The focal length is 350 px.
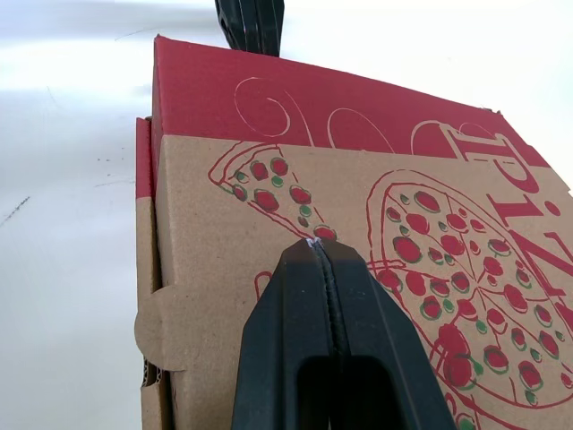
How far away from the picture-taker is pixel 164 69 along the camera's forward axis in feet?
0.396

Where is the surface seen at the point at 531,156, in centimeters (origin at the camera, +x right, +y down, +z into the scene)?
(13.7, -3.4, 19.5)

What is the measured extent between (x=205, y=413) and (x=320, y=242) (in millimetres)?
49

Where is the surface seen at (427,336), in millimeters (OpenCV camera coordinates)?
(43, 37, 108)

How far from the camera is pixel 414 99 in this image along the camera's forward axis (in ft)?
0.599

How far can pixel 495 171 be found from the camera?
173 mm

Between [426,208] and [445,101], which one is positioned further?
[445,101]

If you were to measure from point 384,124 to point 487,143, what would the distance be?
6.7 cm

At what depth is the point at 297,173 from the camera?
12.5 cm

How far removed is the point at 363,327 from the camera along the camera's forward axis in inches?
2.46

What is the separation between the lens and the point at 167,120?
4.53 inches

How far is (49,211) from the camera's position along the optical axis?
0.176 meters

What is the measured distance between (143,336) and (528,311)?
131 millimetres

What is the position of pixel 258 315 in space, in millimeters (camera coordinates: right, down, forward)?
(-6, 21, 74)

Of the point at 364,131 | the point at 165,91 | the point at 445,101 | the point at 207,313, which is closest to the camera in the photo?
the point at 207,313

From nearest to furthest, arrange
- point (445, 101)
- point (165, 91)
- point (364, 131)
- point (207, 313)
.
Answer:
point (207, 313), point (165, 91), point (364, 131), point (445, 101)

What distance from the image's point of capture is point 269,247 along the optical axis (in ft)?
0.347

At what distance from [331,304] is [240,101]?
0.294 feet

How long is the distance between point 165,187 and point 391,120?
4.34 inches

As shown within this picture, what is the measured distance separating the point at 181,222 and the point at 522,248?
138 millimetres

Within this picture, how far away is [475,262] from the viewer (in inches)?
5.24

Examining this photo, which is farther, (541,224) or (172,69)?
(541,224)

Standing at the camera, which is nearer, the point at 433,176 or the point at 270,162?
the point at 270,162
